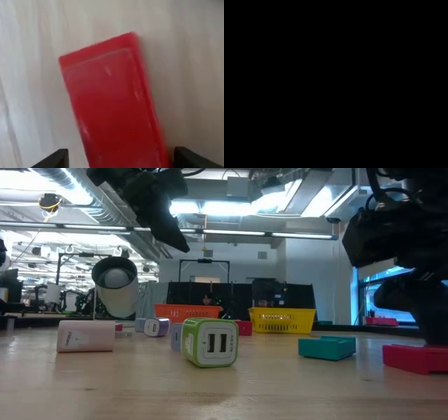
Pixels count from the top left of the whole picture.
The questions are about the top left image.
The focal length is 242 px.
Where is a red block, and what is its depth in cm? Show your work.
Location: (115, 111)
Edge pixels: (77, 126), (153, 105)
Size in pixels = √((153 - 77)² + (126 - 105)²) = 79 px
Actual size ≈ 3.1 cm
Distance = focal length · actual size / size in pixels = 242 · 3.1 / 79 = 9.5 cm
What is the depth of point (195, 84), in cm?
9.8
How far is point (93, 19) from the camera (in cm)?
10.7
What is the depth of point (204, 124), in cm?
10.0
